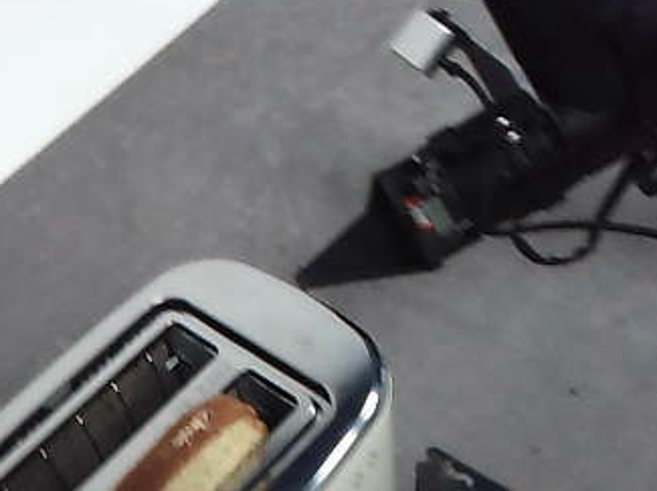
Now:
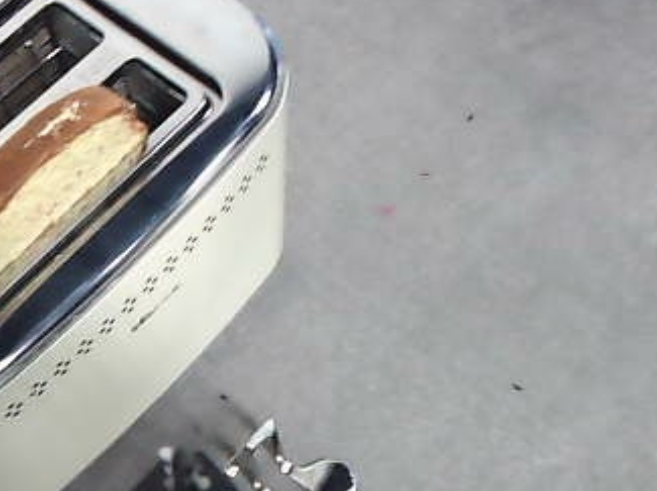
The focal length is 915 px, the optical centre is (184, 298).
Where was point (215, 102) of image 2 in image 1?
[324, 407]
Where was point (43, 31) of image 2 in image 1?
[163, 347]
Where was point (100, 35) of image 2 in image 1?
[214, 349]
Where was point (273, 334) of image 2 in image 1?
out of view
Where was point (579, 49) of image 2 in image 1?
out of view
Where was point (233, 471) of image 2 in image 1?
out of view
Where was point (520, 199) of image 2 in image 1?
[637, 473]
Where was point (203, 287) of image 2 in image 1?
out of view
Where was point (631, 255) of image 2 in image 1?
out of view
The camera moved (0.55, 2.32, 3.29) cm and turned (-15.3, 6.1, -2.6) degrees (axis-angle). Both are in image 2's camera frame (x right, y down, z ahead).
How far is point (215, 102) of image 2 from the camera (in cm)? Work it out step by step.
Same point in image 1: (324, 407)
Lens distortion: small
With the camera's turn undone = (324, 407) rotated by (15.3, -6.1, 2.6) degrees = (226, 165)
Shift in y = 165 - 102 = 63 px
Pixels from centre = 165 - 298 = -133 px
Depth = (focal length * move down - pixels from centre * move ahead) / shift = (915 * 2.32 - (-133) * 3.29) / 63 = (2122.8 - (-437.57)) / 63 = 2560.37 / 63 = 40.6 cm
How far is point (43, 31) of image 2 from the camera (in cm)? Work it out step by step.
Same point in image 1: (163, 347)
Lens distortion: small
With the camera's turn undone = (163, 347) rotated by (15.3, -6.1, 2.6) degrees = (66, 95)
Shift in y = 95 - 31 = 64 px
Pixels from centre = 95 - 298 = -203 px
Depth = (focal length * move down - pixels from centre * move ahead) / shift = (915 * 2.32 - (-203) * 3.29) / 64 = (2122.8 - (-667.87)) / 64 = 2790.67 / 64 = 43.6 cm
